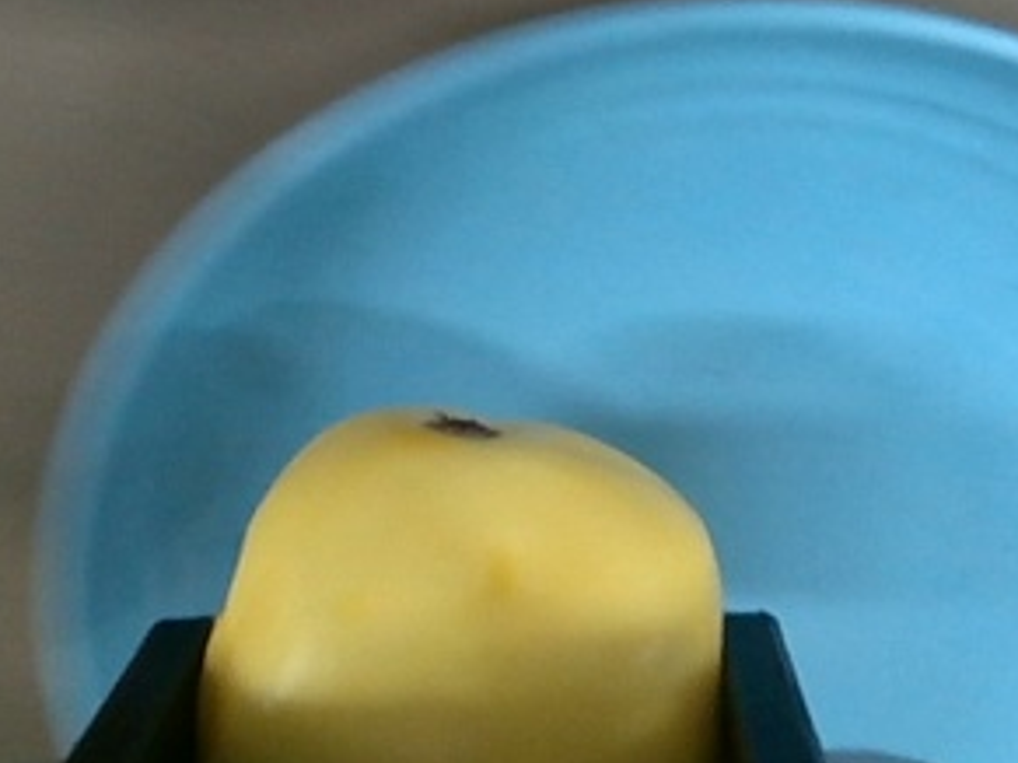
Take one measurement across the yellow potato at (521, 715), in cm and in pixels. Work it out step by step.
Actual size ≈ 5.3 cm
Edges: (204, 715), (715, 715)
Size in the image = 715 − 204 = 511 px
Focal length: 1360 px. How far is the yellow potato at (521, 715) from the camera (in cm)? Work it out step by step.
Distance = focal length × actual size / size in the image = 1360 × 5.3 / 511 = 14.1 cm
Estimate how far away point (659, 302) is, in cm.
19.3
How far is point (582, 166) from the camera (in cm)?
18.7
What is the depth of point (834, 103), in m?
0.18
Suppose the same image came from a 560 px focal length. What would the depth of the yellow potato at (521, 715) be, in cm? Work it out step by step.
Distance = focal length × actual size / size in the image = 560 × 5.3 / 511 = 5.8 cm
